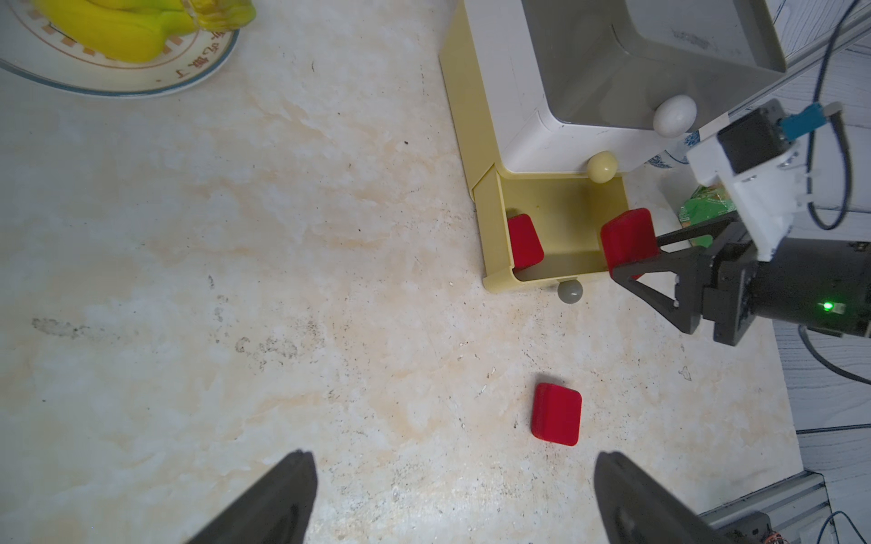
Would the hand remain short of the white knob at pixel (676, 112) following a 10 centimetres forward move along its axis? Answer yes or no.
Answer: Yes.
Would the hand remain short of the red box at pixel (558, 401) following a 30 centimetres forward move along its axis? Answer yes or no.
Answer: No.
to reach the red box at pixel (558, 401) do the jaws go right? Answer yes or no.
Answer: Yes.
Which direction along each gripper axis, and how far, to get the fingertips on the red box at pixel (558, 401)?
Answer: Right 12.7 centimetres; down 17.4 centimetres; forward 18.8 centimetres.
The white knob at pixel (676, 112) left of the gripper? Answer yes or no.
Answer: No.
